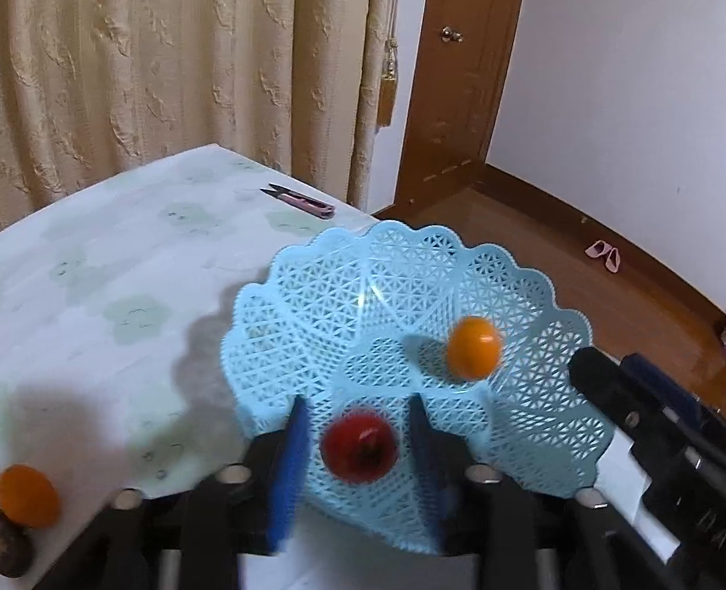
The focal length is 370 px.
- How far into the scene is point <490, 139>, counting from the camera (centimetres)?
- About 219.1 cm.
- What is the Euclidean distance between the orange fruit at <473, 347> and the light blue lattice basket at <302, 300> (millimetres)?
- Straight line: 110 mm.
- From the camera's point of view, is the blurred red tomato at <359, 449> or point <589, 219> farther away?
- Point <589, 219> is farther.
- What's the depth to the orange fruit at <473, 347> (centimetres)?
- Estimated at 21.2 cm.
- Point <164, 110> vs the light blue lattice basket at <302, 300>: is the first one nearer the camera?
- No.
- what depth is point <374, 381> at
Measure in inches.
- Somewhere near 8.7 in.
